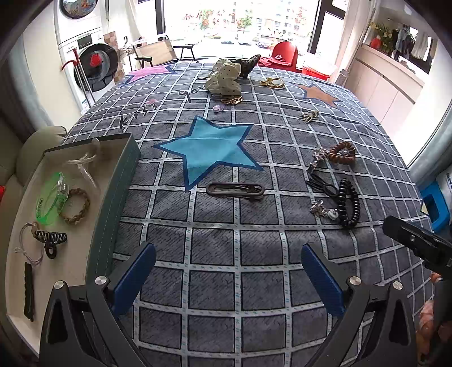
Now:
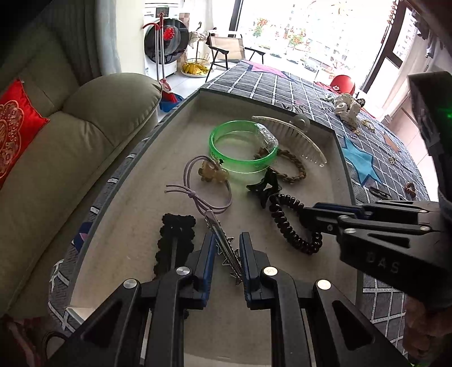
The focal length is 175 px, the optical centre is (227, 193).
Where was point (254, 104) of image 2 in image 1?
[68, 148]
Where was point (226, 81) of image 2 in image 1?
[88, 115]
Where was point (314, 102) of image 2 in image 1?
[178, 89]
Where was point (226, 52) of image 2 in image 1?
[150, 59]
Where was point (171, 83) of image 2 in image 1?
hidden
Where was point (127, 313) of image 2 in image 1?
on the gripper
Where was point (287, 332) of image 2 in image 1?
on the gripper
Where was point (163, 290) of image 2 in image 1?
on the gripper
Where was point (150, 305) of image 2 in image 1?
on the gripper
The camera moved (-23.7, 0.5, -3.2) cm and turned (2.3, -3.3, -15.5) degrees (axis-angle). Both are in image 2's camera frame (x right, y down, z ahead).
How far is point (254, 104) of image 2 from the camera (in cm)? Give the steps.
In image 1: (68, 148)
Lens distortion: too large to triangulate
Depth by eye ≈ 21.8 cm
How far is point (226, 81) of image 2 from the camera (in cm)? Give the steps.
In image 1: (88, 115)
Lens distortion: too large to triangulate
Depth by eye ≈ 32.3 cm
